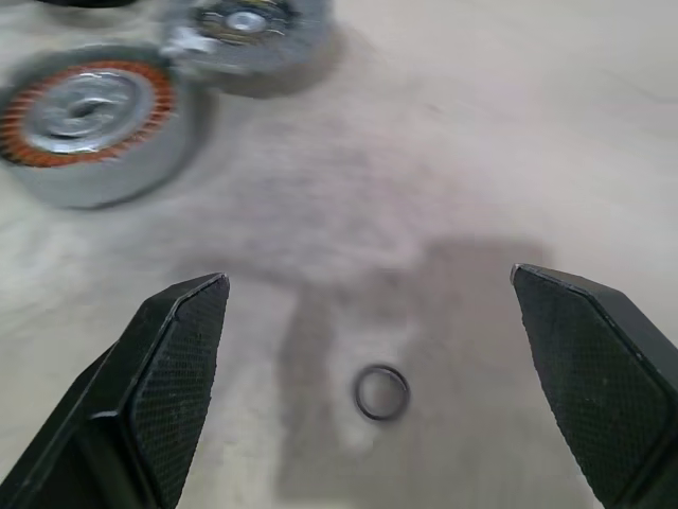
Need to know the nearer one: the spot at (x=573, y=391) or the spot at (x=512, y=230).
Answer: That would be the spot at (x=573, y=391).
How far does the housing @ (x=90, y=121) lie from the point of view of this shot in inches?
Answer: About 7.6 inches.
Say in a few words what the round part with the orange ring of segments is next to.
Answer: another round grey part
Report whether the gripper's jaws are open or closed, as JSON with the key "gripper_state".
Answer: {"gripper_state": "open"}
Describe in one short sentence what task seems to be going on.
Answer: The gripper seems to be about to pick up a small dark ring from the surface.
